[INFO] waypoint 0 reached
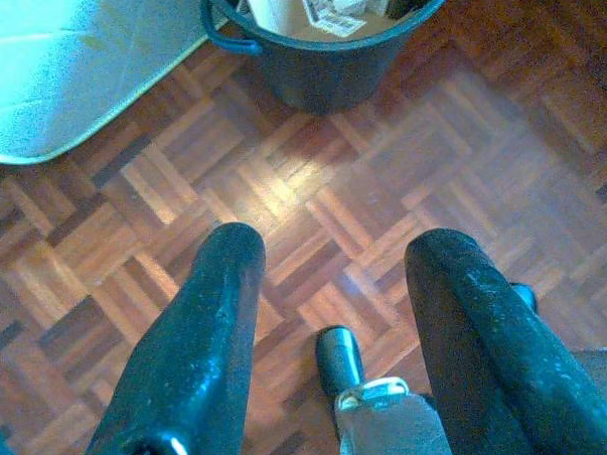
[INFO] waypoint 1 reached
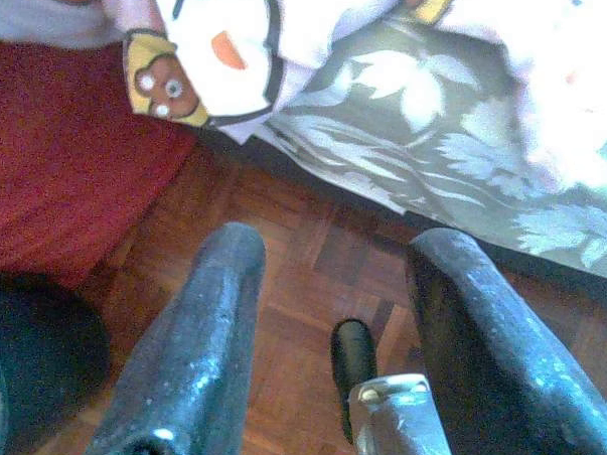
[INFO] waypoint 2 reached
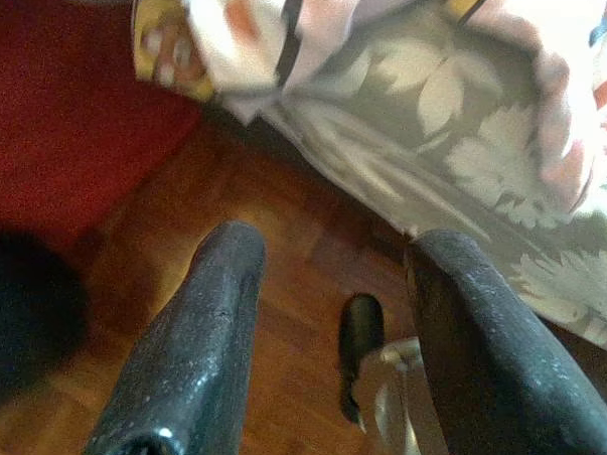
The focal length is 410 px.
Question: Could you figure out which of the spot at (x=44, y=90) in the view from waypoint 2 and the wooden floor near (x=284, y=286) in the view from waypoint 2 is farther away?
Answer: The wooden floor near (x=284, y=286) in the view from waypoint 2.

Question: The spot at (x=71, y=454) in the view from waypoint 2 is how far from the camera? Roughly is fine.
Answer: 65 cm.

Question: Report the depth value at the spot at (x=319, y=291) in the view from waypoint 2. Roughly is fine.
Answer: 66 cm.

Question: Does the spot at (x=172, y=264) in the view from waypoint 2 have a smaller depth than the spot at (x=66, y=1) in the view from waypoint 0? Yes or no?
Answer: No.

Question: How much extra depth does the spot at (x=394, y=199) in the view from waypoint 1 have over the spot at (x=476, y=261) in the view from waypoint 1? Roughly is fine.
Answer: 33 cm.

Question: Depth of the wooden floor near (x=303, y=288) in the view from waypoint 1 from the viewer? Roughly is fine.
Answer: 68 cm.

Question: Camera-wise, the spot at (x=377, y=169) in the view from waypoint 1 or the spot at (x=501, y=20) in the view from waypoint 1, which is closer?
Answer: The spot at (x=501, y=20) in the view from waypoint 1.

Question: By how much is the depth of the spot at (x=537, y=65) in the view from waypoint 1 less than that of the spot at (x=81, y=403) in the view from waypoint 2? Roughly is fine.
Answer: 41 cm.

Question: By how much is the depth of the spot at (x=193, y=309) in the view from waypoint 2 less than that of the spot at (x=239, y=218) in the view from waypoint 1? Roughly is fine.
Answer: 63 cm.

